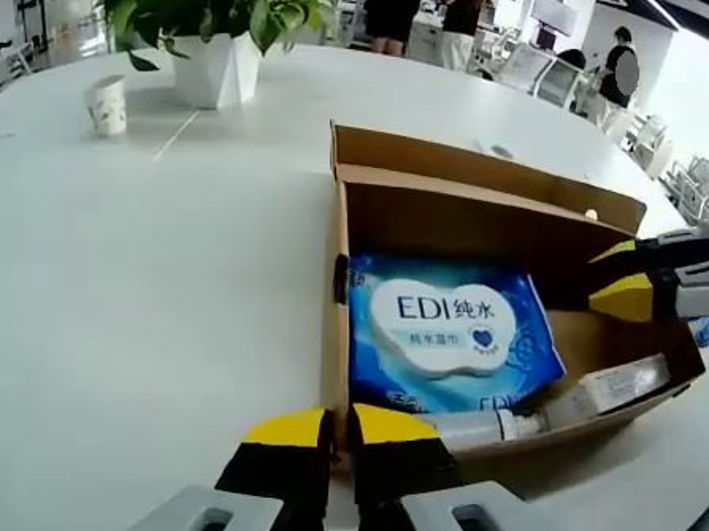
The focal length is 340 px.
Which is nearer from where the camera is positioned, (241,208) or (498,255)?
(498,255)

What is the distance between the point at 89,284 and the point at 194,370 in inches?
5.20

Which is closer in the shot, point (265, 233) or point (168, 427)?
point (168, 427)

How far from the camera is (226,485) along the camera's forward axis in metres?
0.06

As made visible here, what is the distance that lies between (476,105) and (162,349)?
75.2cm

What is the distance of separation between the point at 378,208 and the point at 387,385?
0.11 meters

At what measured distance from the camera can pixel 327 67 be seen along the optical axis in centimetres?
68.6

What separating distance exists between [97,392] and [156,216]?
7.10 inches

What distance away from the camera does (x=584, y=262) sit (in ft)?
0.85

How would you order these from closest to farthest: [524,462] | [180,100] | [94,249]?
[524,462] < [94,249] < [180,100]

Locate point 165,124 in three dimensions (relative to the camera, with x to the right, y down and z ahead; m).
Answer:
(-0.281, -0.211, 0.411)

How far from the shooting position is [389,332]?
0.673 feet

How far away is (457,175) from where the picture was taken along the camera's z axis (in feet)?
1.19

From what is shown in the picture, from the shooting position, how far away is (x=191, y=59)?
0.37 metres

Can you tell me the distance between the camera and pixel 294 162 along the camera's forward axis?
1.229 feet

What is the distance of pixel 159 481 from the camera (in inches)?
5.64

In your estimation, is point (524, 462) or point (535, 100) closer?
point (524, 462)

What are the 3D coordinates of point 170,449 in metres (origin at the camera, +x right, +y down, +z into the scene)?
(-0.110, 0.113, 0.158)

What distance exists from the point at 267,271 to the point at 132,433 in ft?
0.53

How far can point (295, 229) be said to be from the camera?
300 millimetres

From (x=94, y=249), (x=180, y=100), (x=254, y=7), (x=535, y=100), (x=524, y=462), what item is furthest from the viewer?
(x=535, y=100)

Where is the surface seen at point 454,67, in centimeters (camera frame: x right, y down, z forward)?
(89.1, -172.1, 246.6)

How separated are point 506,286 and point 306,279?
160 mm
